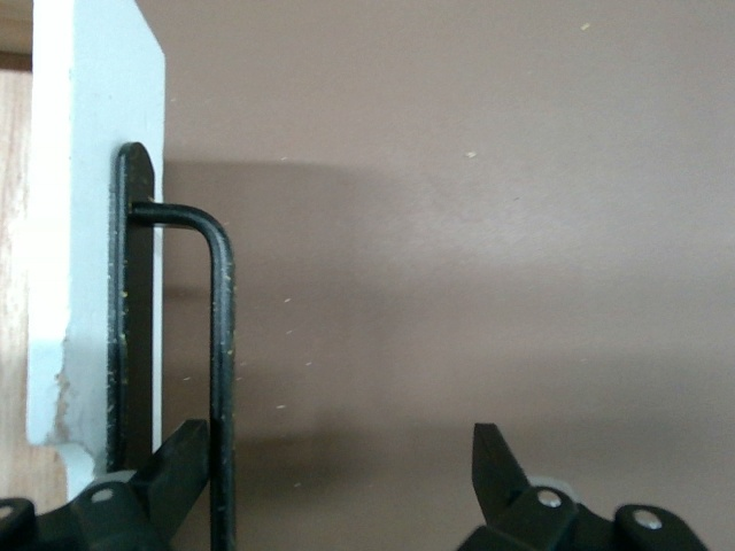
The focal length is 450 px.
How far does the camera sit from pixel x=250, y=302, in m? 0.294 meters.
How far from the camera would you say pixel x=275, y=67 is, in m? 0.304 meters.
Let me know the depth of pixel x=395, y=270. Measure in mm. 308 millimeters.
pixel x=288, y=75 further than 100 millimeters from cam Yes.
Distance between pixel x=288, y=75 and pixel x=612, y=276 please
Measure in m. 0.273 meters.
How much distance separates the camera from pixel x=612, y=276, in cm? 32.7 centimeters.
